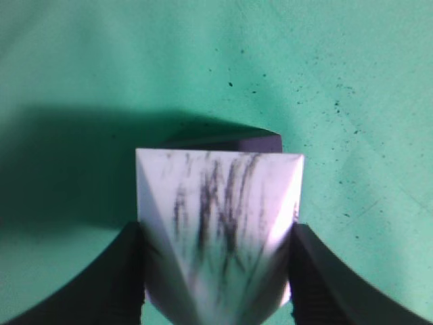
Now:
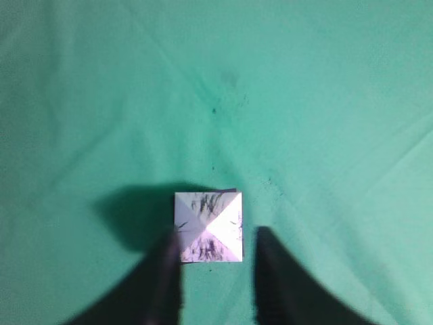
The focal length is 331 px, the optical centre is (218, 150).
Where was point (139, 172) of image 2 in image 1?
[96, 91]
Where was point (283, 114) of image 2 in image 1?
out of view
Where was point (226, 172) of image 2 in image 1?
[256, 92]
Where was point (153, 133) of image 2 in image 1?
[118, 15]
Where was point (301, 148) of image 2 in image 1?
[402, 43]
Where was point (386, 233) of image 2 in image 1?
out of view
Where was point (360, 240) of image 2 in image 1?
out of view
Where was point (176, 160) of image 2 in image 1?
[162, 68]
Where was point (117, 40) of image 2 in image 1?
out of view
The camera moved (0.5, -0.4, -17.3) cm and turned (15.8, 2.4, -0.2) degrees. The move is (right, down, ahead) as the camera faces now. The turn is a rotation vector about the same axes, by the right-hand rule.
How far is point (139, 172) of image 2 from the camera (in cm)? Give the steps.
In image 1: (96, 91)
Lens distortion: small
Corrected for the turn = (96, 91) rotated by (-15.8, -2.4, 0.2) degrees = (81, 182)
Disparity in x = 81 - 139 = -58 px
Pixels from centre = 81 - 218 = -137 px
Depth = (focal length * move right - pixels from centre * move ahead) / disparity = (331 * 0.5 - (-137) * (-17.3)) / (-58) = (165.5 - 2370.1) / (-58) = -2204.6 / (-58) = 38.0 cm
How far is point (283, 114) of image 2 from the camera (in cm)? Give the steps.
In image 1: out of view, so can't triangulate
Estimated depth ≈ 40.0 cm
